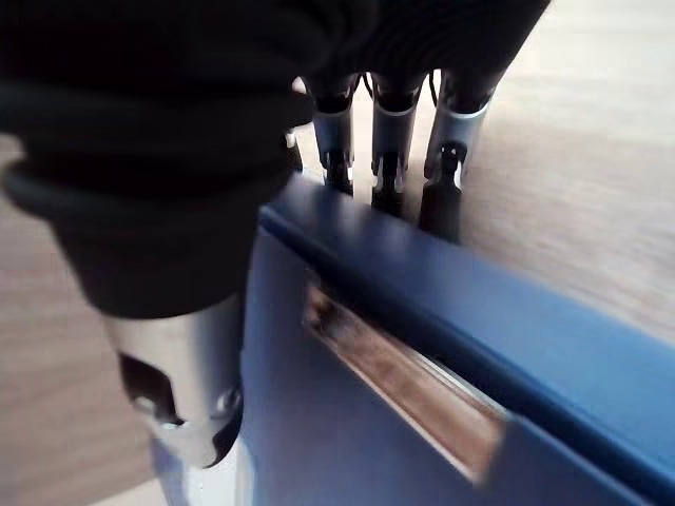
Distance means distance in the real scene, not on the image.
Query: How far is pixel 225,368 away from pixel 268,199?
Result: ~4.1 cm
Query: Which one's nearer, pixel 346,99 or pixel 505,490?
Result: pixel 505,490
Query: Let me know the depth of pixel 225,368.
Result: ~7.8 cm
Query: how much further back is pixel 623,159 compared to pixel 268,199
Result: ~8.5 cm
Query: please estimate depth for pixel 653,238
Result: ~13.0 cm
